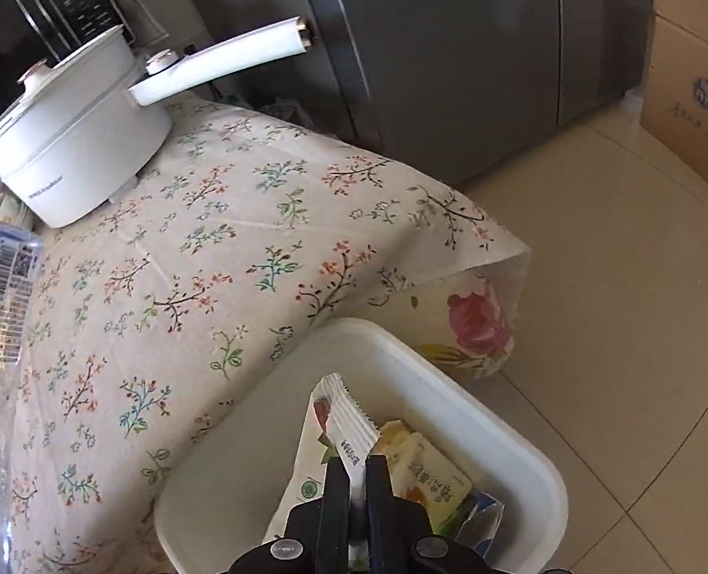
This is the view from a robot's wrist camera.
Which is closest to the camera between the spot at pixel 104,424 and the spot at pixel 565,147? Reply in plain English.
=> The closer one is the spot at pixel 104,424.
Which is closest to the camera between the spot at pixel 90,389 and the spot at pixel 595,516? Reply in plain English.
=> The closer one is the spot at pixel 90,389.
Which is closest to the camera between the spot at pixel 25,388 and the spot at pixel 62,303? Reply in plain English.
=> The closer one is the spot at pixel 25,388.
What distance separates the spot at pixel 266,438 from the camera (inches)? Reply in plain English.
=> 12.1 in.
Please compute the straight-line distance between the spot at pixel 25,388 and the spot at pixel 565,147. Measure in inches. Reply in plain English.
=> Best guess: 37.4 in.
